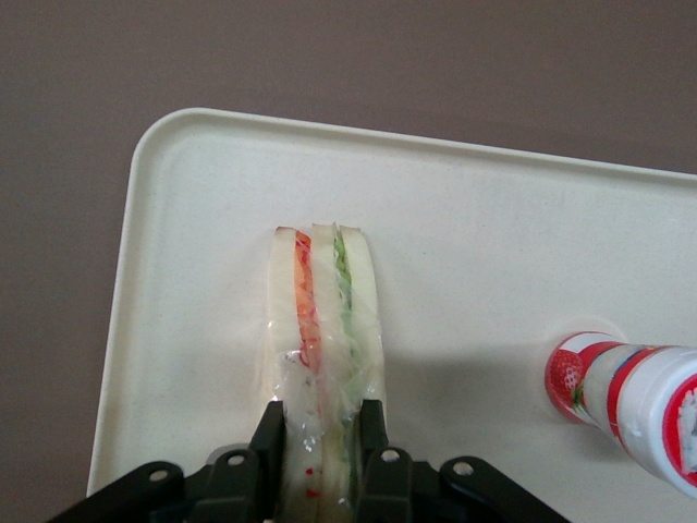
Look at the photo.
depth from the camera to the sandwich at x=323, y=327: 16 cm
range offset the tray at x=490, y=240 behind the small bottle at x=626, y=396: 7 cm
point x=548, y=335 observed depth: 23 cm
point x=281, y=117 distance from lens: 23 cm
